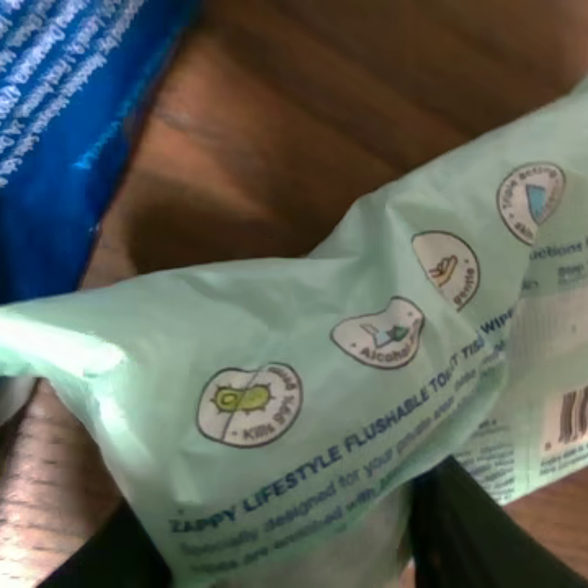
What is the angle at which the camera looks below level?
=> 73 degrees
